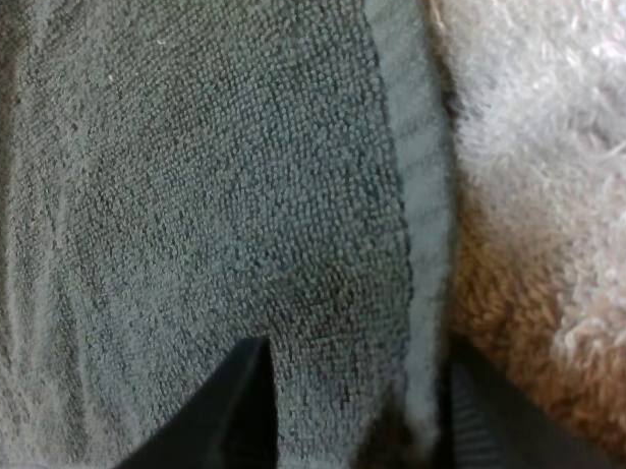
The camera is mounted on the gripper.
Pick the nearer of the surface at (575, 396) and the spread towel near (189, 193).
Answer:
the surface at (575, 396)
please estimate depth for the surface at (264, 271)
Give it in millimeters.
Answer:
141 millimeters
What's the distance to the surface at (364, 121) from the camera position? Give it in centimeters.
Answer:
12.1 centimeters
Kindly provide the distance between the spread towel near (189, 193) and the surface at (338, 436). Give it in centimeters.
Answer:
7.1 centimeters
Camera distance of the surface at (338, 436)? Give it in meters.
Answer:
0.130 meters
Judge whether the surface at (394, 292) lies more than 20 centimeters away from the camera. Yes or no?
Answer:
no
